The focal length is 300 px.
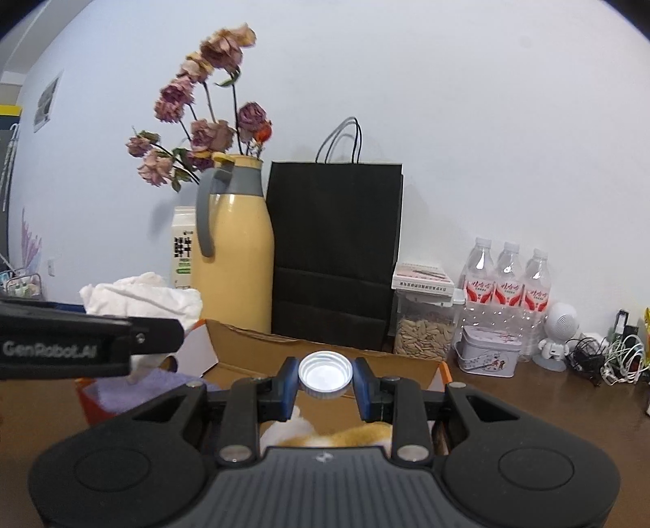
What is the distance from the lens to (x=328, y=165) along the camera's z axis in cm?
50.3

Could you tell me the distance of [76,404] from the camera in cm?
25.8

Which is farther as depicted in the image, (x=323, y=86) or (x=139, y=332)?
(x=323, y=86)

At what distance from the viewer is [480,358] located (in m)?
0.449

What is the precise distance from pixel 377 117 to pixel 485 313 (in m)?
0.450

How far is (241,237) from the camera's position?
1.394ft

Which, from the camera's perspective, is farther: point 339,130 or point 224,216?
point 339,130

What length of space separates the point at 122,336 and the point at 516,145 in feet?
2.236

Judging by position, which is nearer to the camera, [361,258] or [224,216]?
[224,216]

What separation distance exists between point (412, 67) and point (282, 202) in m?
0.418

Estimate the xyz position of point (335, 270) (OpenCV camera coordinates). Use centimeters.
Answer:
(1.8, -4.0, 52.7)

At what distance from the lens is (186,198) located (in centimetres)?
72.6

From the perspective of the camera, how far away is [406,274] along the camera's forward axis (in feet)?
1.540

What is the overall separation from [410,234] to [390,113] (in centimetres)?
26.3

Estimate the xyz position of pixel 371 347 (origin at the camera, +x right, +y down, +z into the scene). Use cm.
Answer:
(8.1, 9.6, 52.2)

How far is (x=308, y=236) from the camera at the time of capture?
537 millimetres

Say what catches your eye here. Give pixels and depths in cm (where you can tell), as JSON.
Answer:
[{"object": "silver metal lid", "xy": [325, 373], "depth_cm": 12.6}, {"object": "open cardboard box", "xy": [325, 349]}]

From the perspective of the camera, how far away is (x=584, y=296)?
1.588 feet
